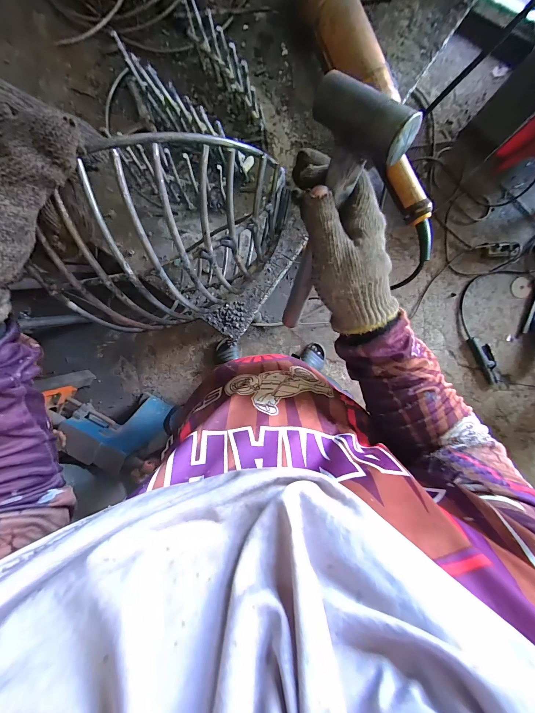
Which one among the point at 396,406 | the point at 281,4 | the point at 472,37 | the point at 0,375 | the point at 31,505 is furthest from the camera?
the point at 472,37

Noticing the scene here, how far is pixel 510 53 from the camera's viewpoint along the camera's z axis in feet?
3.45

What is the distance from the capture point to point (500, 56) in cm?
108.4

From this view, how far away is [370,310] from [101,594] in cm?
26.7

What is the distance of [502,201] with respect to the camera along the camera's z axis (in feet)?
4.03

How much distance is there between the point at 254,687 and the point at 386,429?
25.6cm

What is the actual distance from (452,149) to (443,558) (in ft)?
5.18

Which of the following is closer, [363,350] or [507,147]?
[363,350]

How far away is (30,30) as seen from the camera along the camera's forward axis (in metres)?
0.41

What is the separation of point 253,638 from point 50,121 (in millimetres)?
279

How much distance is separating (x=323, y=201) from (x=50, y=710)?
325 millimetres

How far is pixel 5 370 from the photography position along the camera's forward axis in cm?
21.4

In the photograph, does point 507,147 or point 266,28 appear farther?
point 507,147

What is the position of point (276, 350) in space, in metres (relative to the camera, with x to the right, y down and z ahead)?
(0.041, -0.029, 1.323)

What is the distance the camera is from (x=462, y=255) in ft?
4.10

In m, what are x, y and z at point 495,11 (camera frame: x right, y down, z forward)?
(0.817, -1.236, 1.043)

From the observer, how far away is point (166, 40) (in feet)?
1.33

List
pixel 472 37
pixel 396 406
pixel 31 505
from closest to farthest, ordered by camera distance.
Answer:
pixel 31 505 → pixel 396 406 → pixel 472 37

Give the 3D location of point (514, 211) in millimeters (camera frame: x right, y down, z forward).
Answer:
(1059, -622, 1249)

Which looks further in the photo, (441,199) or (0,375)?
(441,199)

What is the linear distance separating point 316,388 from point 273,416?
0.253 feet

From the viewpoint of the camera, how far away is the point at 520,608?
0.16 metres

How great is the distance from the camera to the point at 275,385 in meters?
0.33
